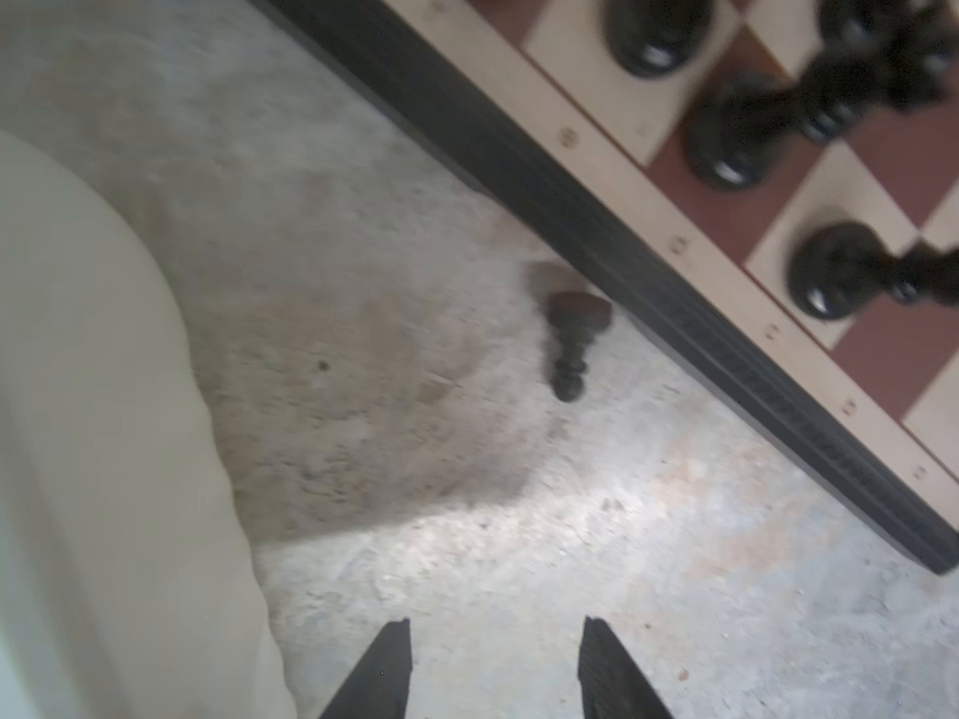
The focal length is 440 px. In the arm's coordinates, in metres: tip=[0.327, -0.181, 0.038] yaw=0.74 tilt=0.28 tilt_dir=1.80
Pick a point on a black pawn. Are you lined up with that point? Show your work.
Black pawn: at (577, 311)
Spot straight below the gripper: (475, 555)
Offset right in the picture ≈ 0.025 m
Offset up in the picture ≈ 0.064 m
Picture right, in the arm's axes = (cos(yaw), sin(yaw)) = (cos(0.74), sin(0.74)) = (0.738, 0.674)
Picture up, in the arm's axes = (-sin(yaw), cos(yaw)) = (-0.674, 0.738)
Move = offset right × picture right + offset up × picture up = 0.025 × (0.738, 0.674) + 0.064 × (-0.674, 0.738) = (-0.025, 0.064) m
Goal = tip + move = (0.327, -0.181) + (-0.025, 0.064) = (0.302, -0.117) m
Distance to move = √((-0.025)² + 0.064²) = 0.069 m
Lined up (within 0.02 m)? 0.069 ≥ 0.02, so no
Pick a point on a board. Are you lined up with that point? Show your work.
Board: at (926, 405)
Spot straight below the gripper: (475, 555)
Offset right in the picture ≈ 0.116 m
Offset up in the picture ≈ 0.042 m
Picture right, in the arm's axes = (cos(yaw), sin(yaw)) = (cos(0.74), sin(0.74)) = (0.738, 0.674)
Picture up, in the arm's axes = (-sin(yaw), cos(yaw)) = (-0.674, 0.738)
Move = offset right × picture right + offset up × picture up = 0.116 × (0.738, 0.674) + 0.042 × (-0.674, 0.738) = (0.057, 0.109) m
Goal = tip + move = (0.327, -0.181) + (0.057, 0.109) = (0.384, -0.072) m
Distance to move = √(0.057² + 0.109²) = 0.123 m
Lined up (within 0.02 m)? 0.123 ≥ 0.02, so no
